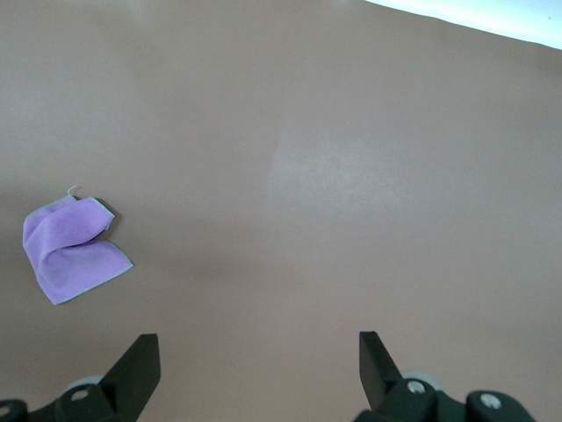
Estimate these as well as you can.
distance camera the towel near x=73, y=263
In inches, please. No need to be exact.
About 23in from the camera.
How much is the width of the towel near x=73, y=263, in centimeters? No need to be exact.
Roughly 13cm.
